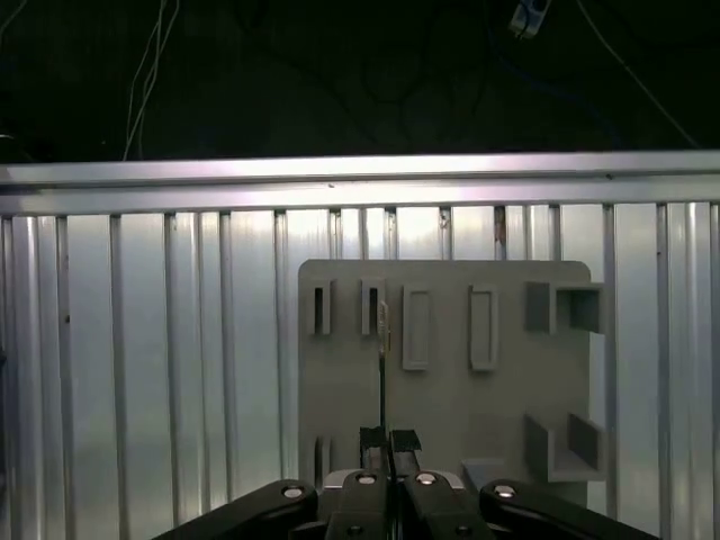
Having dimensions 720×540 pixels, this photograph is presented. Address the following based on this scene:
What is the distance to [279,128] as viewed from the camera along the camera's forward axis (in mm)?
1146

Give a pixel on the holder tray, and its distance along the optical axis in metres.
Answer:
(443, 381), 0.315 metres

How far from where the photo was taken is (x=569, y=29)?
1148 millimetres

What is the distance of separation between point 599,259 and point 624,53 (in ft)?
3.725

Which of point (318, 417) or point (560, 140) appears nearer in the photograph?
point (318, 417)

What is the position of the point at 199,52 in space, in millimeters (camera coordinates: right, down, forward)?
(-413, -585, 1151)

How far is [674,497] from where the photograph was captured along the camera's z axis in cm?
32.4

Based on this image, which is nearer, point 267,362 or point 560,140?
point 267,362

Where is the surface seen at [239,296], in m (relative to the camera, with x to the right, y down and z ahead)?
(-0.086, 0.014, 0.323)

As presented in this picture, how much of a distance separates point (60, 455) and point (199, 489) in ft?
0.345

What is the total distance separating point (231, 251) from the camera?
0.323 meters

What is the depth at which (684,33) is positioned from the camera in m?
1.155

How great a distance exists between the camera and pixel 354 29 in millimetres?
1142

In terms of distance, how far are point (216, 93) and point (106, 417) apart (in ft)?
3.361

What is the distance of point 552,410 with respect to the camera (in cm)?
31.5

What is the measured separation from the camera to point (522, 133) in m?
1.156

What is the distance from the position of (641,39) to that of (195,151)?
3.939ft
